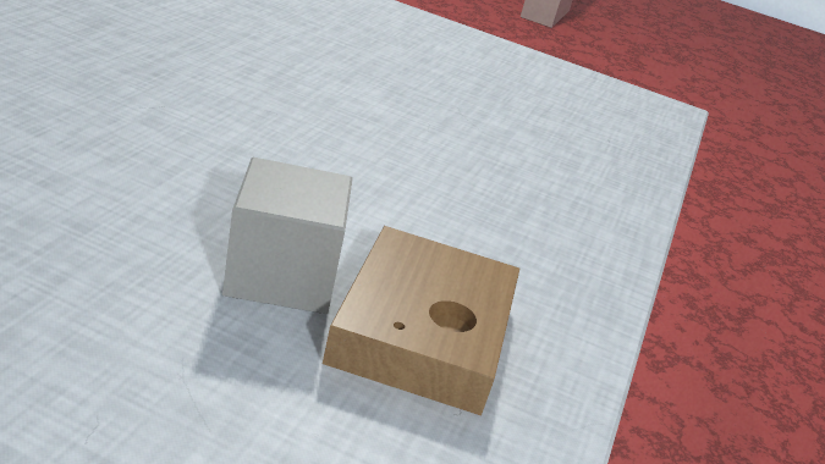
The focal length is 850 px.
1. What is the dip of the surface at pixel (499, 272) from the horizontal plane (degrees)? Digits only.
0
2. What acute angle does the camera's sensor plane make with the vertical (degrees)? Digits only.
31
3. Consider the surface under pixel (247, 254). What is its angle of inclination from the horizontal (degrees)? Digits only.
90
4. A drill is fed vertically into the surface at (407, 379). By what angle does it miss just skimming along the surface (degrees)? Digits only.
0
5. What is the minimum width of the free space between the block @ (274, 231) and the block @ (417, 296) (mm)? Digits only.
8
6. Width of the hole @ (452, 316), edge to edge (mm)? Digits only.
22
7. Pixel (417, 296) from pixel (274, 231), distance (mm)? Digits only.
71
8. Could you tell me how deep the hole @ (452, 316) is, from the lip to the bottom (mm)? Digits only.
8
